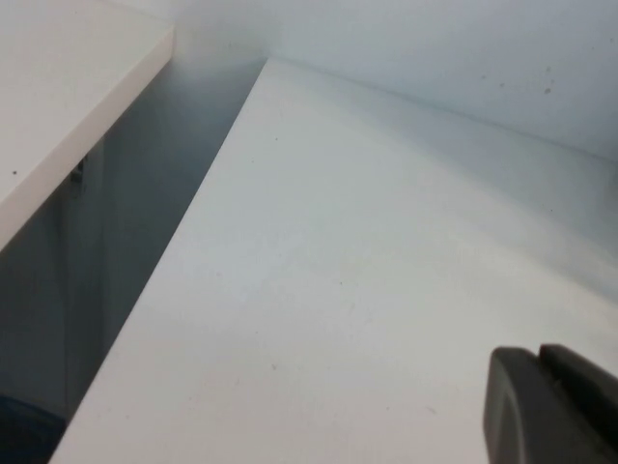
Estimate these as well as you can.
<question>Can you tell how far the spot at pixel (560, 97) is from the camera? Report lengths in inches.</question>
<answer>approximately 22.2 inches</answer>
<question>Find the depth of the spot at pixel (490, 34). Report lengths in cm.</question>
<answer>approximately 54.1 centimetres</answer>
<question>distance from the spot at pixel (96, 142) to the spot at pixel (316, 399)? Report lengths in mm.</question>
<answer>approximately 312 millimetres</answer>
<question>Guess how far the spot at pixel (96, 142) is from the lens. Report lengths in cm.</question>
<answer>approximately 49.0 centimetres</answer>
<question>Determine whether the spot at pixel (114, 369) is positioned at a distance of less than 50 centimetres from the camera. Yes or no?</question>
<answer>yes</answer>
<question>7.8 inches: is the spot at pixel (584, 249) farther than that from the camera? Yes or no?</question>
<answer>yes</answer>
